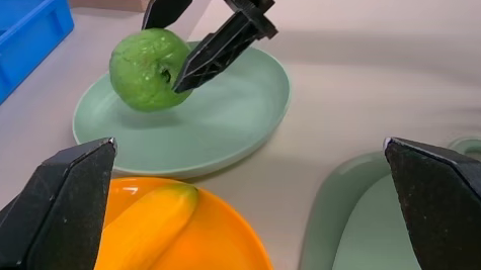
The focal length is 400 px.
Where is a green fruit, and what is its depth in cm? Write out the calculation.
Position in the image: (149, 71)
Edge pixels: (150, 29), (150, 111)
Span in pixels = 111 - 29 = 82 px
Actual span ≈ 6.5 cm
Distance from the camera = focal length * actual span / span in pixels = 400 * 6.5 / 82 = 31.7 cm
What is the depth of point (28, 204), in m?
0.068
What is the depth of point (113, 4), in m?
0.620
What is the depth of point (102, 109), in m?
0.385
